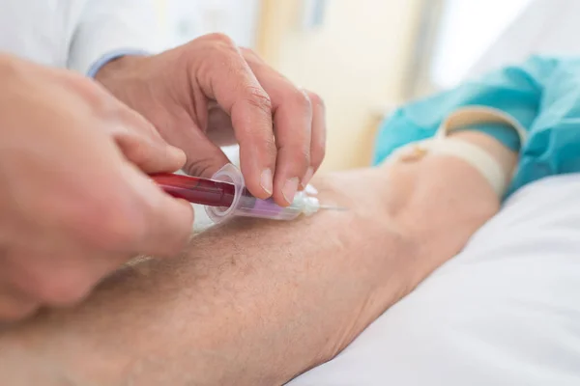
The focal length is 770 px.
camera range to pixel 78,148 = 26.3 cm
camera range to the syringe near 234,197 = 36.1 cm
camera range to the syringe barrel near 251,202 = 37.7 cm
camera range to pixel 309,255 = 39.0 cm
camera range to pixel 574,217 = 43.1 cm
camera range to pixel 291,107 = 39.9 cm
